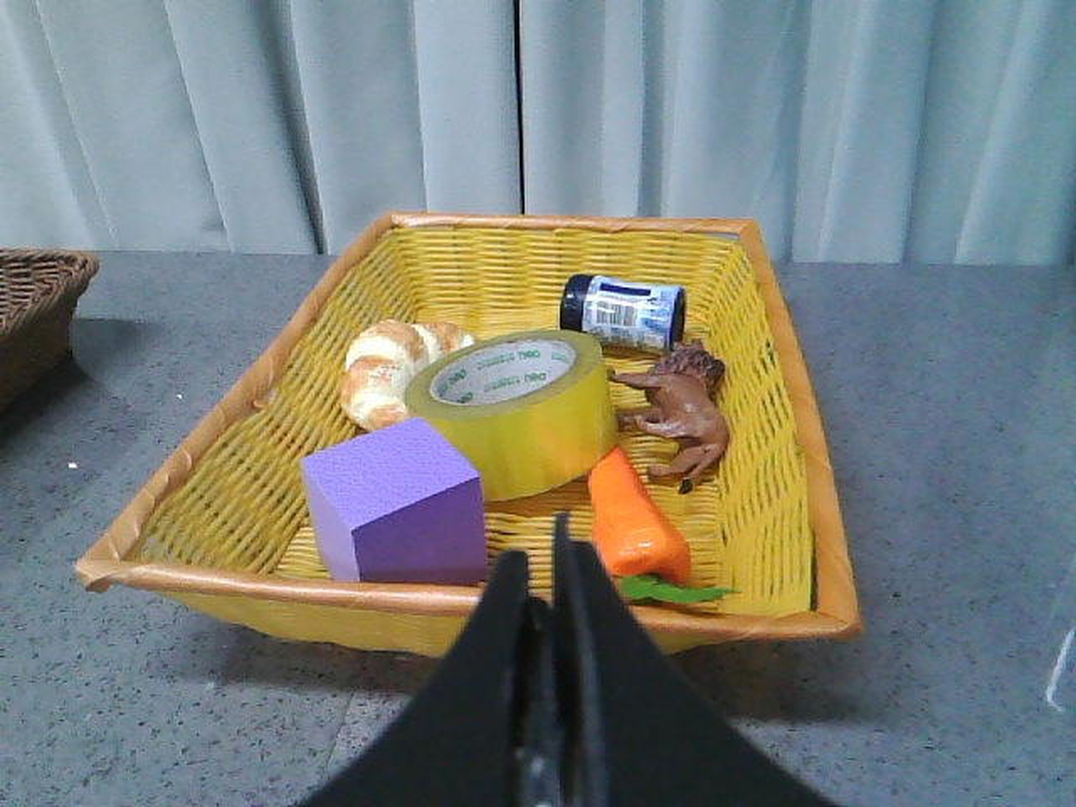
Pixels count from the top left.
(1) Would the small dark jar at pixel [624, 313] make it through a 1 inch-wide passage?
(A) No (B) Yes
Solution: A
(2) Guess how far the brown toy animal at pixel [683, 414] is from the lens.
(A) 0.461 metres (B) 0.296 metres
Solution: A
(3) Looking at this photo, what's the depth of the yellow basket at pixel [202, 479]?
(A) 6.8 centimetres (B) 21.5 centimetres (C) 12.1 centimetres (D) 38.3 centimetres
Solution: D
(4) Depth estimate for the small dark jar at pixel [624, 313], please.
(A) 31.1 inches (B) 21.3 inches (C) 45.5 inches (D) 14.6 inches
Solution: B
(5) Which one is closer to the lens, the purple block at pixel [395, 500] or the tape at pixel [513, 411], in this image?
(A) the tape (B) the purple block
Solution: B
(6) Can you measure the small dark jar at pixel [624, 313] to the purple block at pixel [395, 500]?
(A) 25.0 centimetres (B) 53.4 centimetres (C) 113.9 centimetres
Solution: A
